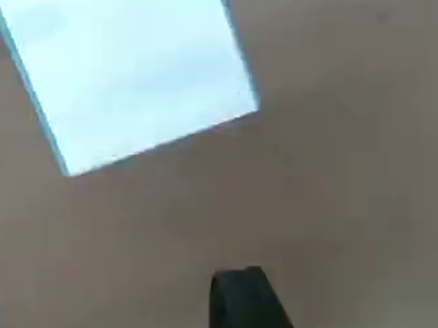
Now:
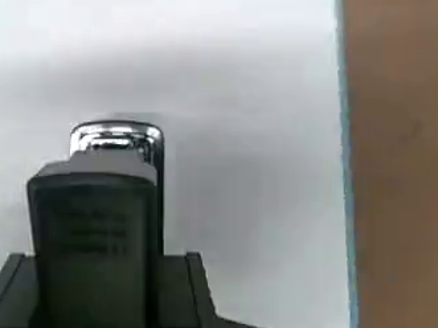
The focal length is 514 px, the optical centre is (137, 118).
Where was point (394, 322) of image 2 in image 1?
[264, 64]
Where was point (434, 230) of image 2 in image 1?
[271, 9]
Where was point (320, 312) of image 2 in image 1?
[224, 67]
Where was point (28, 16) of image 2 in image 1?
out of view
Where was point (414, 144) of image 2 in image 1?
out of view
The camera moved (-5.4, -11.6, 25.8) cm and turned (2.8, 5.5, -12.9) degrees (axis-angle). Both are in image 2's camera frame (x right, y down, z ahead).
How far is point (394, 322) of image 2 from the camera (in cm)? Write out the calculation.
In image 1: (264, 64)
Lens distortion: small
Without the rotation = (264, 64) rotated by (-2.8, -5.5, 12.9) degrees = (219, 113)
Shift in y = 113 − 322 = -209 px
Pixels from centre = 113 − 118 = -5 px
Depth = (focal length × move down − pixels from centre × move ahead) / shift = (514 × (-11.6) − (-5) × 25.8) / (-209) = (-5962.4 − (-129)) / (-209) = -5833.4 / (-209) = 27.9 cm
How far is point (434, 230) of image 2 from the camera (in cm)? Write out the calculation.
In image 1: (271, 9)
Lens distortion: small
Without the rotation = (271, 9) rotated by (-2.8, -5.5, 12.9) degrees = (236, 63)
Shift in x = 236 − 434 = -198 px
Pixels from centre = 236 − 137 = 99 px
Depth = (focal length × move right − pixels from centre × move ahead) / shift = (514 × (-5.4) − 99 × 25.8) / (-198) = (-2775.6 − 2554.2) / (-198) = -5329.8 / (-198) = 26.9 cm
